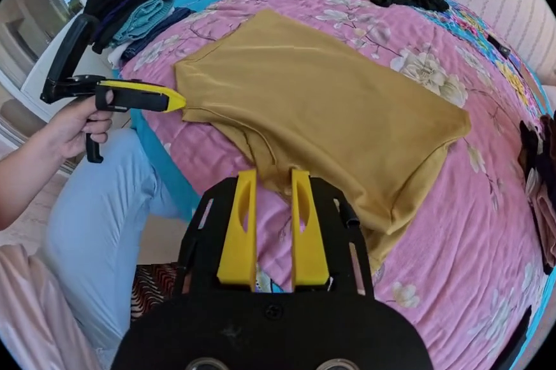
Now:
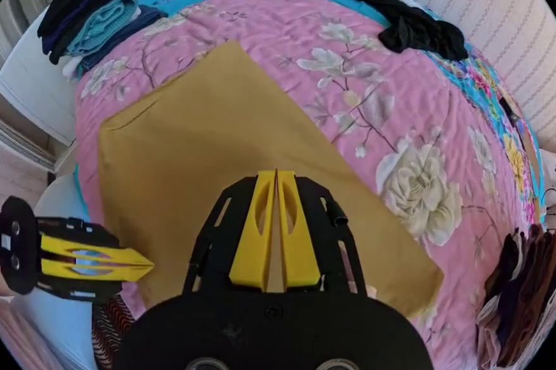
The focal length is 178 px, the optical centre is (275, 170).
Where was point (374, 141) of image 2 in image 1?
[383, 51]
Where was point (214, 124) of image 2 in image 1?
[274, 46]
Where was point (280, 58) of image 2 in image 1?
[304, 16]
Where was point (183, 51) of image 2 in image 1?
[229, 22]
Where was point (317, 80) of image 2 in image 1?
[333, 24]
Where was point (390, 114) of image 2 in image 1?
[389, 37]
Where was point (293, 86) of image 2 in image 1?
[318, 28]
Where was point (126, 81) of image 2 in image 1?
[184, 46]
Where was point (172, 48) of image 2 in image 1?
[217, 23]
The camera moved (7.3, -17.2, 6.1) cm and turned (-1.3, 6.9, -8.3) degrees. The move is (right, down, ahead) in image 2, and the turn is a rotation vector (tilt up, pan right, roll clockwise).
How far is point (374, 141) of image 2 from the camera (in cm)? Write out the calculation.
In image 1: (383, 51)
Lens distortion: too large to triangulate
Depth ~ 22.9 cm
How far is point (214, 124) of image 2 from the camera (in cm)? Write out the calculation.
In image 1: (274, 46)
Lens distortion: too large to triangulate
Depth ~ 20.8 cm
